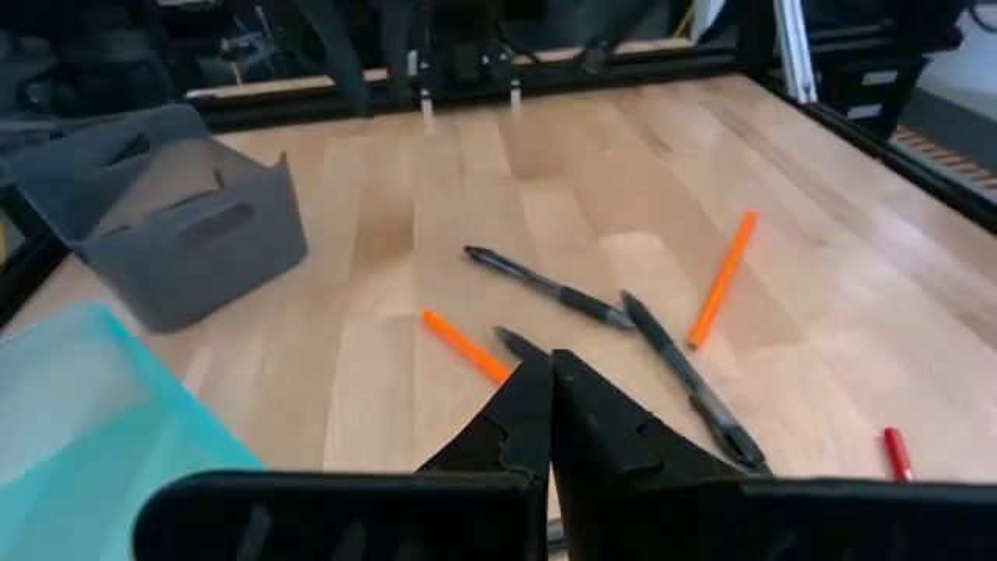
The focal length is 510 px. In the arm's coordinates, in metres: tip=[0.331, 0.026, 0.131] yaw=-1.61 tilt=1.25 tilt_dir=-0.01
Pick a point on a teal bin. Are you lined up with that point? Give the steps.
Teal bin: at (109, 430)
Going straight down, the gripper lands: below the image
Gap right in the image ≈ -0.245 m
Gap up in the image ≈ 0.096 m
Image right, in the arm's axes = (cos(yaw), sin(yaw)) = (cos(-1.61), sin(-1.61)) = (-0.039, -0.999)
Image up, in the arm's axes = (-sin(yaw), cos(yaw)) = (0.999, -0.039)
Move = gap right × image right + gap up × image up = -0.245 × (-0.039, -0.999) + 0.096 × (0.999, -0.039) = (0.105, 0.241) m
Target = tip + move = (0.331, 0.026) + (0.105, 0.241) = (0.436, 0.267) m
Distance to move = √(0.105² + 0.241²) = 0.263 m
Lined up (within 0.02 m)? 0.263 ≥ 0.02, so no
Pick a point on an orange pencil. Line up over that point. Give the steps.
Orange pencil: at (711, 306)
Going straight down, the gripper lands: below the image
Gap right in the image ≈ 0.110 m
Gap up in the image ≈ 0.169 m
Image right, in the arm's axes = (cos(yaw), sin(yaw)) = (cos(-1.61), sin(-1.61)) = (-0.039, -0.999)
Image up, in the arm's axes = (-sin(yaw), cos(yaw)) = (0.999, -0.039)
Move = gap right × image right + gap up × image up = 0.110 × (-0.039, -0.999) + 0.169 × (0.999, -0.039) = (0.165, -0.116) m
Target = tip + move = (0.331, 0.026) + (0.165, -0.116) = (0.496, -0.090) m
Distance to move = √(0.165² + (-0.116)²) = 0.202 m
Already lined up (within 0.02 m)? 0.202 ≥ 0.02, so no
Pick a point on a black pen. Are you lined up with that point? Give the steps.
Black pen: at (569, 296)
Going straight down, the gripper lands: below the image
Gap right in the image ≈ 0.022 m
Gap up in the image ≈ 0.183 m
Image right, in the arm's axes = (cos(yaw), sin(yaw)) = (cos(-1.61), sin(-1.61)) = (-0.039, -0.999)
Image up, in the arm's axes = (-sin(yaw), cos(yaw)) = (0.999, -0.039)
Move = gap right × image right + gap up × image up = 0.022 × (-0.039, -0.999) + 0.183 × (0.999, -0.039) = (0.182, -0.029) m
Target = tip + move = (0.331, 0.026) + (0.182, -0.029) = (0.513, -0.003) m
Distance to move = √(0.182² + (-0.029)²) = 0.184 m
Lined up (within 0.02 m)? 0.184 ≥ 0.02, so no
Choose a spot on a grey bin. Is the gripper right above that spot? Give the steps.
Grey bin: at (172, 212)
Going straight down, the gripper lands: below the image
Gap right in the image ≈ -0.213 m
Gap up in the image ≈ 0.187 m
Image right, in the arm's axes = (cos(yaw), sin(yaw)) = (cos(-1.61), sin(-1.61)) = (-0.039, -0.999)
Image up, in the arm's axes = (-sin(yaw), cos(yaw)) = (0.999, -0.039)
Move = gap right × image right + gap up × image up = -0.213 × (-0.039, -0.999) + 0.187 × (0.999, -0.039) = (0.195, 0.205) m
Target = tip + move = (0.331, 0.026) + (0.195, 0.205) = (0.526, 0.231) m
Distance to move = √(0.195² + 0.205²) = 0.283 m
Lined up (within 0.02 m)? 0.283 ≥ 0.02, so no
